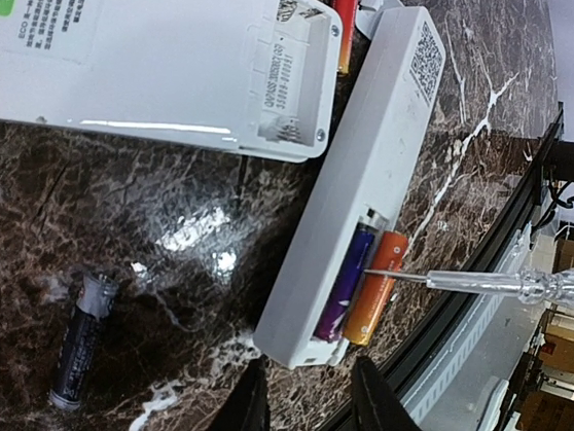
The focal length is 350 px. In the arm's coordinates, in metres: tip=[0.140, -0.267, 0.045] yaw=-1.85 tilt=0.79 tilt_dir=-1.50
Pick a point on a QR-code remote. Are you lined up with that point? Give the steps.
QR-code remote: at (427, 61)
Spot straight below the gripper: (270, 345)
Error right in the picture ≈ 0.079 m
Error up in the picture ≈ 0.095 m
Picture right, in the arm's axes = (cos(yaw), sin(yaw)) = (cos(-1.85), sin(-1.85)) = (-0.276, -0.961)
Picture up, in the arm's axes = (-sin(yaw), cos(yaw)) = (0.961, -0.276)
Move = error right * picture right + error up * picture up = 0.079 * (-0.276, -0.961) + 0.095 * (0.961, -0.276) = (0.069, -0.102) m
Target = tip + move = (0.140, -0.267) + (0.069, -0.102) = (0.209, -0.369) m
Length of the move = sqrt(0.069^2 + (-0.102)^2) = 0.123 m
Lined up (within 0.02 m)? 0.123 >= 0.02, so no
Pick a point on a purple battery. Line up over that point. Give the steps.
Purple battery: at (328, 328)
Spot straight below the gripper: (270, 345)
Error right in the picture ≈ 0.019 m
Error up in the picture ≈ 0.001 m
Picture right, in the arm's axes = (cos(yaw), sin(yaw)) = (cos(-1.85), sin(-1.85)) = (-0.276, -0.961)
Picture up, in the arm's axes = (-sin(yaw), cos(yaw)) = (0.961, -0.276)
Move = error right * picture right + error up * picture up = 0.019 * (-0.276, -0.961) + 0.001 * (0.961, -0.276) = (-0.004, -0.019) m
Target = tip + move = (0.140, -0.267) + (-0.004, -0.019) = (0.136, -0.286) m
Length of the move = sqrt((-0.004)^2 + (-0.019)^2) = 0.019 m
Lined up to begin with (within 0.02 m)? 0.019 < 0.02, so yes
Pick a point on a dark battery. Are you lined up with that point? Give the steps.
Dark battery: at (91, 312)
Spot straight below the gripper: (270, 345)
Error right in the picture ≈ -0.050 m
Error up in the picture ≈ 0.026 m
Picture right, in the arm's axes = (cos(yaw), sin(yaw)) = (cos(-1.85), sin(-1.85)) = (-0.276, -0.961)
Picture up, in the arm's axes = (-sin(yaw), cos(yaw)) = (0.961, -0.276)
Move = error right * picture right + error up * picture up = -0.050 * (-0.276, -0.961) + 0.026 * (0.961, -0.276) = (0.039, 0.041) m
Target = tip + move = (0.140, -0.267) + (0.039, 0.041) = (0.179, -0.226) m
Length of the move = sqrt(0.039^2 + 0.041^2) = 0.057 m
Lined up (within 0.02 m)? 0.057 >= 0.02, so no
